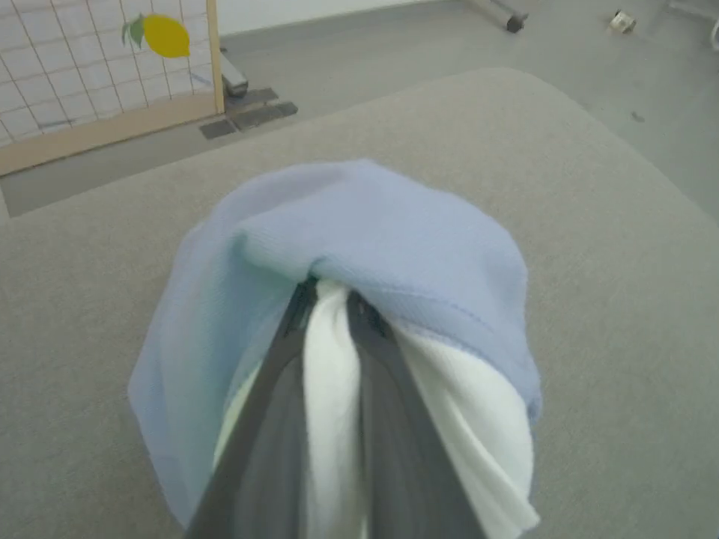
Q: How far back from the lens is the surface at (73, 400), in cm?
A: I'd say 18.4 cm.
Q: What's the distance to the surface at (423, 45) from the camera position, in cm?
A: The surface at (423, 45) sits about 107.1 cm away.
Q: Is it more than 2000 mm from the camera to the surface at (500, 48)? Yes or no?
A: no
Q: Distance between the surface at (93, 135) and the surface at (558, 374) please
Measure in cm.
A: My estimate is 78.9 cm.
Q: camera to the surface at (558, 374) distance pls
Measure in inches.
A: Around 10.8 in.
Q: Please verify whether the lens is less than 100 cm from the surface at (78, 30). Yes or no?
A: yes
